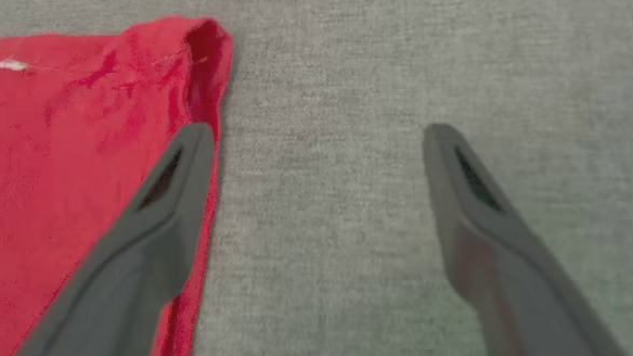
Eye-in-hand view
Q: Tell me the distance from the viewpoint to the point at (x=236, y=242).
A: 14.3 cm.
Q: Measure how far the point at (x=464, y=75) and the point at (x=407, y=283) are from each other.
A: 5.8 cm.
Q: Range to the point at (x=130, y=42)?
A: 16.0 cm.
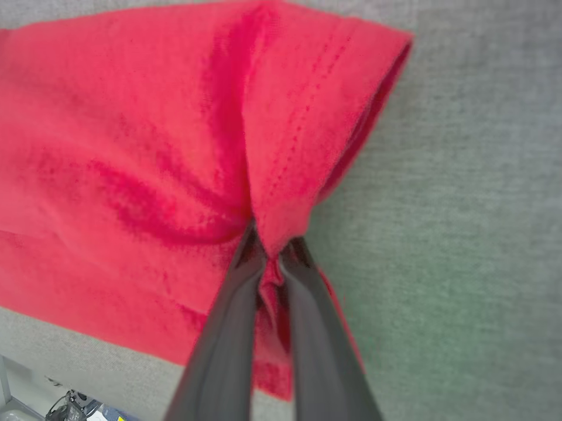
Q: Tell me the distance from the viewpoint to the point at (x=130, y=224).
A: 11.2 cm.
Q: Measure how far the point at (x=130, y=224) and the point at (x=383, y=163) are from each other.
A: 9.7 cm.
Q: Range to the point at (x=383, y=163)?
A: 9.3 cm.
